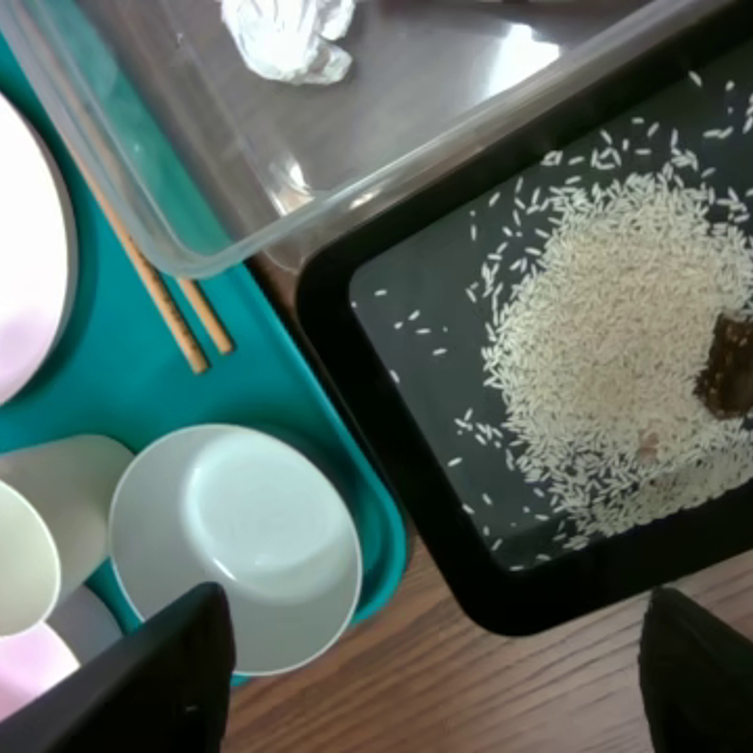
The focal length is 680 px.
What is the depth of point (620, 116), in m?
0.278
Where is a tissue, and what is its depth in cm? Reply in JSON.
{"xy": [316, 61], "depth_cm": 27.6}
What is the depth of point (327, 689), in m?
0.364
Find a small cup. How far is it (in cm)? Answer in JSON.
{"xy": [5, 515], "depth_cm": 27.8}
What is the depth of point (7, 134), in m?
0.325
